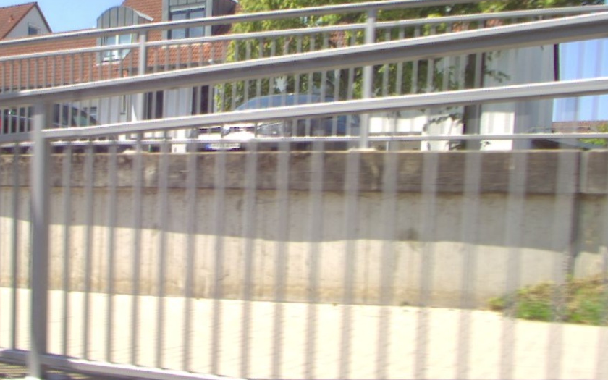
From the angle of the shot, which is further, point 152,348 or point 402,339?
point 402,339

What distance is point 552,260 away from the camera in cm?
623

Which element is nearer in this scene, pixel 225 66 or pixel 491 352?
pixel 225 66

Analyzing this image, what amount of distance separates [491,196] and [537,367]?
93.0 inches

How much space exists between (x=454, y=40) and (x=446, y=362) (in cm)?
234

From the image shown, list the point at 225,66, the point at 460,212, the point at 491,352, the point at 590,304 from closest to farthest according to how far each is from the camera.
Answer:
1. the point at 225,66
2. the point at 491,352
3. the point at 590,304
4. the point at 460,212

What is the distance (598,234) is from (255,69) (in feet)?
14.4

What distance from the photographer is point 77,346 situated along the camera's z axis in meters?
4.20

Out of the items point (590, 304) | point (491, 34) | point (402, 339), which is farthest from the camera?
point (590, 304)

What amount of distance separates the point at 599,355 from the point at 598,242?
5.84 feet

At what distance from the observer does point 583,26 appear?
2236 millimetres

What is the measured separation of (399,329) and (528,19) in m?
3.34

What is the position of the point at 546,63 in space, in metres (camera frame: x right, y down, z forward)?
(1.92, -0.97, 6.28)

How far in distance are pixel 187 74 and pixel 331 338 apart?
105 inches

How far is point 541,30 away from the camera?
7.50 feet

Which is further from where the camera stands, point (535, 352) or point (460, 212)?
point (460, 212)

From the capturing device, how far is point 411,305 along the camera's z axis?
6495mm

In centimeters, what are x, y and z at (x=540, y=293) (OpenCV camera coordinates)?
(189, 83, 616)

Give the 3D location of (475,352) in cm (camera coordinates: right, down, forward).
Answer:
(102, 96, 452)

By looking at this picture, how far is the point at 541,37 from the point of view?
2.31 m

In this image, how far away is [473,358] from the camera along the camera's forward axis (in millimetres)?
4357

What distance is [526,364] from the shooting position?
4262mm

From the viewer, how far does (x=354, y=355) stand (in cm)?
435
